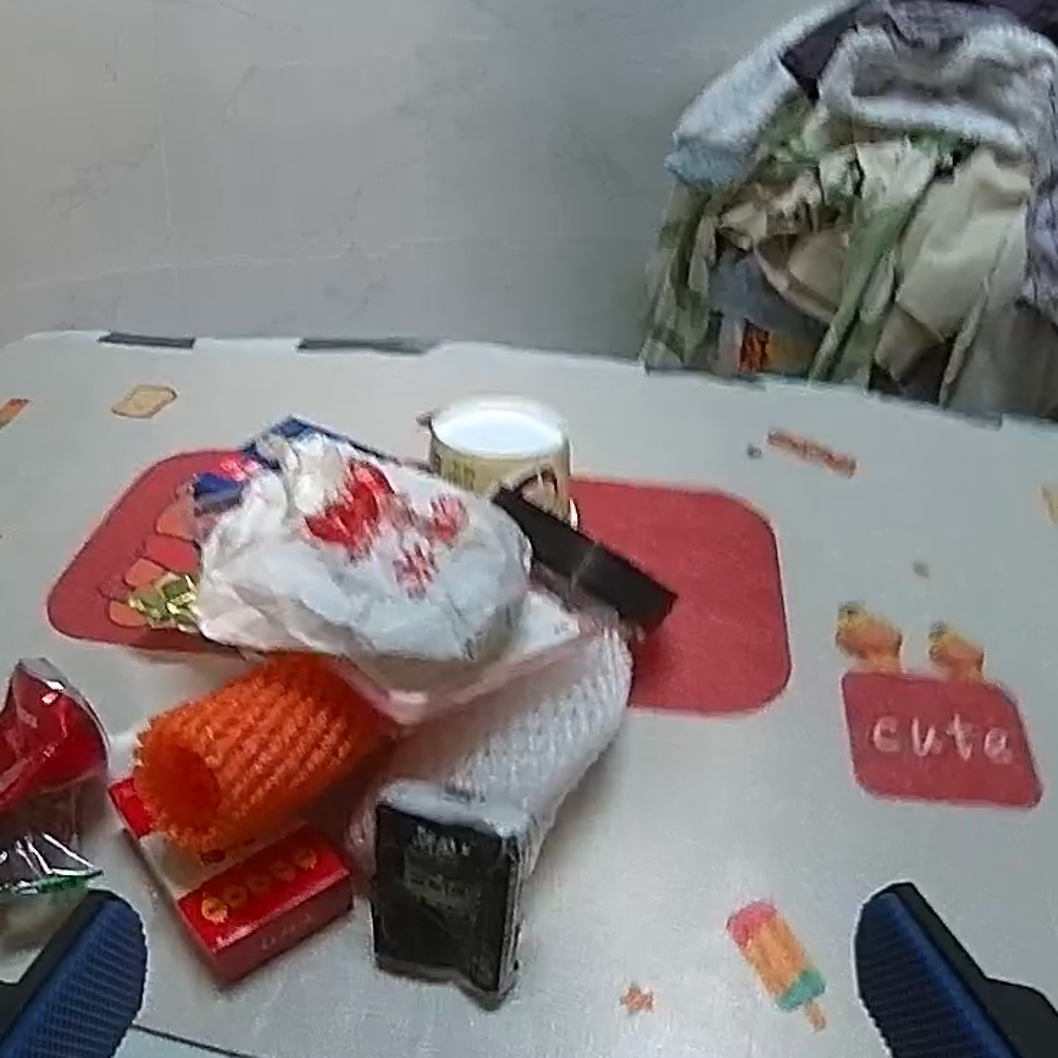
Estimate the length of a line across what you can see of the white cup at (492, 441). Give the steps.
Real size ~ 7.8 cm
Endpoints: (428, 421), (569, 467)
Size in the image = sqrt((569 - 428)**2 + (467 - 421)**2) = 148 px
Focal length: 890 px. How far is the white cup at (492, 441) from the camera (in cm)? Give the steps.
Distance = focal length * real size / size in the image = 890 * 7.8 / 148 = 46.9 cm
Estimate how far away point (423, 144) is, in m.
1.101
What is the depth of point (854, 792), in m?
0.349
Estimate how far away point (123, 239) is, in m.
1.133
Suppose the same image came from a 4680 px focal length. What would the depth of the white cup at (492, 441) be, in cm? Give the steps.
Distance = focal length * real size / size in the image = 4680 * 7.8 / 148 = 246.6 cm
